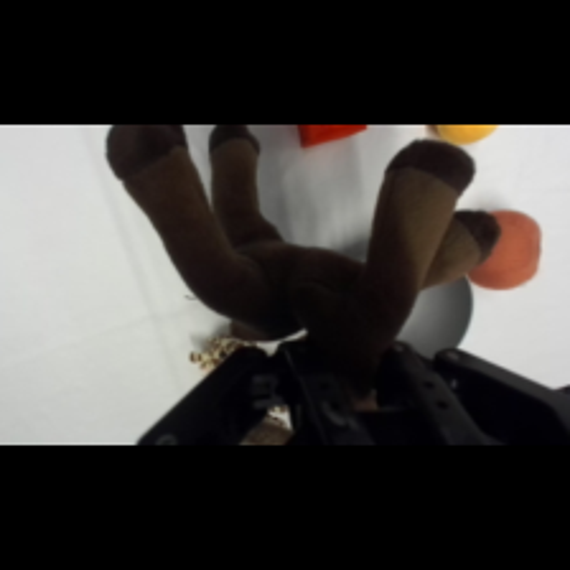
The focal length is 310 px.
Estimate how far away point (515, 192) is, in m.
0.385
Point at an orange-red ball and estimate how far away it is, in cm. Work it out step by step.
Location: (515, 260)
Edges: (497, 289), (526, 216)
Apparent size = sqrt((526 - 497)^2 + (289 - 216)^2) = 79 px
Real size ≈ 8.5 cm
Depth = focal length * real size / apparent size = 310 * 8.5 / 79 = 33.4 cm
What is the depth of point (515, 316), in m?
0.445
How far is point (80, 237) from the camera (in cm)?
34.5
